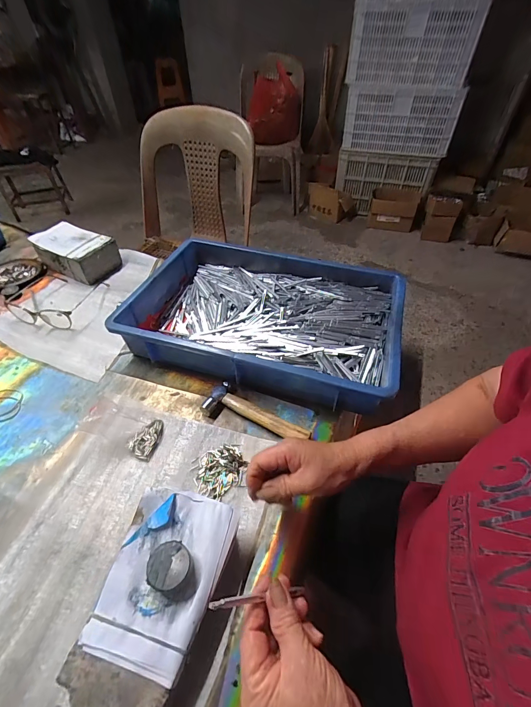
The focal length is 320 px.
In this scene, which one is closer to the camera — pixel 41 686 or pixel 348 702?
pixel 348 702

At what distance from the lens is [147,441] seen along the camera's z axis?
43.1 cm

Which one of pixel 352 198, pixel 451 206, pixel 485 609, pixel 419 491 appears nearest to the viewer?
pixel 485 609

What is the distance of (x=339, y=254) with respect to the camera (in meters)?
1.632

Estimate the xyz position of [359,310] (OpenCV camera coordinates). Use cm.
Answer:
(15.7, -7.3, 54.4)

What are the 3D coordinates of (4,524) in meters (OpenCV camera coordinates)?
(-0.292, 0.191, 0.362)

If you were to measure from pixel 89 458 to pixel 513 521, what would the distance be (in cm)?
43.6

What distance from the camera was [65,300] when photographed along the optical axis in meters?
0.624

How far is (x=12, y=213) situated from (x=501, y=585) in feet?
8.001

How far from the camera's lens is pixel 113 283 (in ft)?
2.168

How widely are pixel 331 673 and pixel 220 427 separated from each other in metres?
0.280

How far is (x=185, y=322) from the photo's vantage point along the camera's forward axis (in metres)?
0.582

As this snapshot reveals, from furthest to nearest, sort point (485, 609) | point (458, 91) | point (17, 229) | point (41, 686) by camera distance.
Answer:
point (458, 91) > point (17, 229) > point (41, 686) > point (485, 609)

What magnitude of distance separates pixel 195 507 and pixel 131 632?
107 millimetres

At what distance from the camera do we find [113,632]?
27.0 centimetres

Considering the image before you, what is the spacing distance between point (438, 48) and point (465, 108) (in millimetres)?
315

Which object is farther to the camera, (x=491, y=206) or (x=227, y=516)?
(x=491, y=206)

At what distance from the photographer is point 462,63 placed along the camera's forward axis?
119.0 centimetres

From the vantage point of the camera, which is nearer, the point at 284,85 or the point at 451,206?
the point at 284,85

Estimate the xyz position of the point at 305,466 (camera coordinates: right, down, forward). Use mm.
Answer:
(38, 108, 308)

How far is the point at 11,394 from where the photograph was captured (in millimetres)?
483

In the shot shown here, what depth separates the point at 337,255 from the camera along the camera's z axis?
5.407 ft

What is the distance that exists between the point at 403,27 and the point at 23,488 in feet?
5.231
